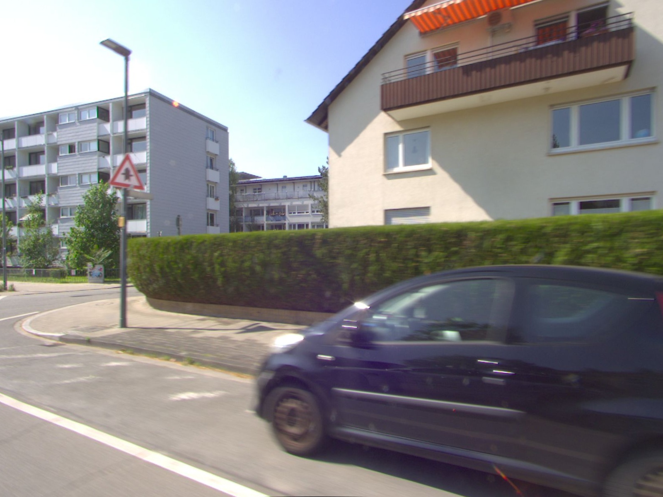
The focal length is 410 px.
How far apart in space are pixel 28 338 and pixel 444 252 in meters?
8.35

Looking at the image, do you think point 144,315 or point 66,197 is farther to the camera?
point 66,197

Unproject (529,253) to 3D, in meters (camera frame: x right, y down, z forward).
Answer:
(2.96, 0.08, 6.23)

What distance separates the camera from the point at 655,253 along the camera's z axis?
18.1 ft

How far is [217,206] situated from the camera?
3987 centimetres

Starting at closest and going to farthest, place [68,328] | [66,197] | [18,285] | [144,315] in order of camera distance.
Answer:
[68,328]
[144,315]
[18,285]
[66,197]

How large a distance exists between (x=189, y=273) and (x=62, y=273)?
863 inches

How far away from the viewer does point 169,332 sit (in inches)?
316

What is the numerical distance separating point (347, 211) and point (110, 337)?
34.4 feet

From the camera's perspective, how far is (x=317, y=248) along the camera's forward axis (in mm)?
7946

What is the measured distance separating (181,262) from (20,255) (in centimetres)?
3775

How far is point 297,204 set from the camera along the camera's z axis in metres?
66.0

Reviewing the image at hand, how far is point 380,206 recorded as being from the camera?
15585 mm

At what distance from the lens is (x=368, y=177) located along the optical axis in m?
15.8

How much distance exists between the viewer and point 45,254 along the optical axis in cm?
3040

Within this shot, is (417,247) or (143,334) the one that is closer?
(417,247)

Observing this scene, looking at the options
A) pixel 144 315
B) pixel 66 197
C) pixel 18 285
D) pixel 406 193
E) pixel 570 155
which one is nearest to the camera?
pixel 144 315

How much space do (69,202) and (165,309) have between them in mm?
31040

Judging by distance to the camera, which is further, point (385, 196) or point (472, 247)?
point (385, 196)

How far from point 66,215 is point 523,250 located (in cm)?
3963

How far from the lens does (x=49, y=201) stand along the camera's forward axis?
118 ft

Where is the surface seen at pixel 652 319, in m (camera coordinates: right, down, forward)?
(1.72, 0.37, 2.25)

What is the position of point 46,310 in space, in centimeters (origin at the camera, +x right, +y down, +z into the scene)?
(-867, 181, 1196)
